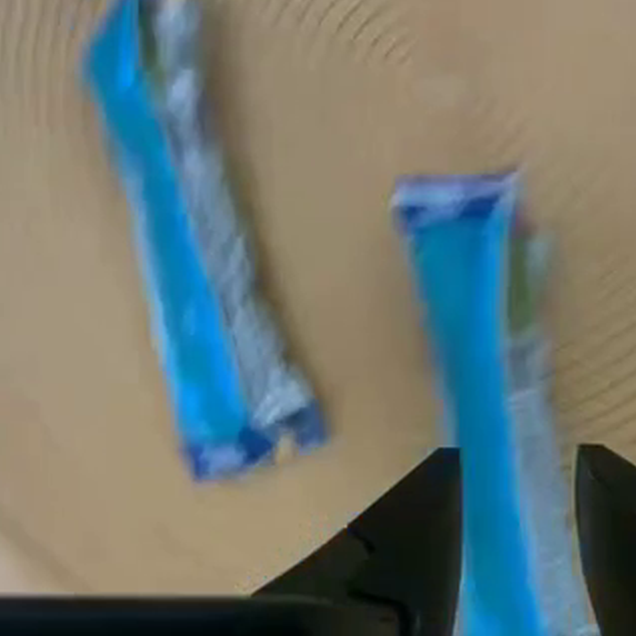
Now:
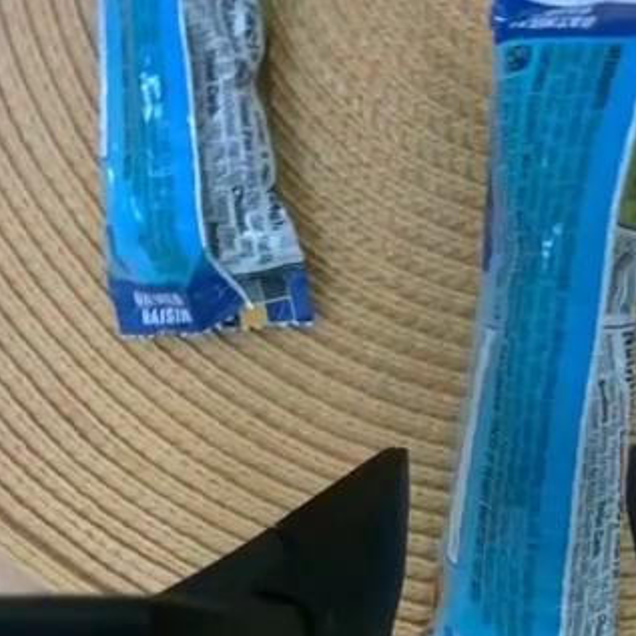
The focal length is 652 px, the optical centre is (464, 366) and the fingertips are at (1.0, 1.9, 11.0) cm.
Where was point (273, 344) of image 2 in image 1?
[302, 464]
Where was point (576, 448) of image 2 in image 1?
[521, 489]
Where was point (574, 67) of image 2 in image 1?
[454, 243]
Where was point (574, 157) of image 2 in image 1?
[468, 300]
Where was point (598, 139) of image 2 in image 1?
[485, 289]
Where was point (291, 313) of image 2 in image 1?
[312, 438]
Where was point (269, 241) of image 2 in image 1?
[287, 394]
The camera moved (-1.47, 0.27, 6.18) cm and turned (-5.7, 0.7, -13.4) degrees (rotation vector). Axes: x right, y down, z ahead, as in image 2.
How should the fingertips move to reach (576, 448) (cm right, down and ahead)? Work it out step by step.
Same point in image 1: (521, 489)
Lens distortion: small
Corrected for the turn = (521, 489) rotated by (5.7, -0.7, 13.4) degrees = (490, 432)
Disparity in x = 490 - 576 = -86 px
Pixels from centre = 490 - 464 = 26 px
Depth = (focal length * move right - pixels from centre * move ahead) / disparity = (652 * (-1.47) - 26 * 6.18) / (-86) = (-958.44 - 160.68) / (-86) = -1119.12 / (-86) = 13.0 cm
Right of the camera = (x - centre x) * depth / focal length = (576 - 464) * 13.0 / 652 = 2.2 cm
Down from the camera = (y - centre y) * depth / focal length = (448 - 366) * 13.0 / 652 = 1.6 cm
From the fingertips = (right, down, depth) - fingertips = (2.2, 1.6, 13.0) - (1.0, 1.9, 11.0) = (1.2, -0.3, 2.0) cm
Between the fingers? no
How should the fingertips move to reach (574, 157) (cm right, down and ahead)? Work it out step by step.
Same point in image 1: (468, 300)
Lens distortion: small
Corrected for the turn = (468, 300) rotated by (5.7, -0.7, 13.4) degrees = (483, 236)
Disparity in x = 483 - 574 = -91 px
Pixels from centre = 483 - 464 = 19 px
Depth = (focal length * move right - pixels from centre * move ahead) / disparity = (652 * (-1.47) - 19 * 6.18) / (-91) = (-958.44 - 117.42) / (-91) = -1075.86 / (-91) = 11.8 cm
Right of the camera = (x - centre x) * depth / focal length = (574 - 464) * 11.8 / 652 = 2.0 cm
Down from the camera = (y - centre y) * depth / focal length = (157 - 366) * 11.8 / 652 = -3.8 cm
From the fingertips = (right, down, depth) - fingertips = (2.0, -3.8, 11.8) - (1.0, 1.9, 11.0) = (1.0, -5.7, 0.8) cm
Between the fingers? no
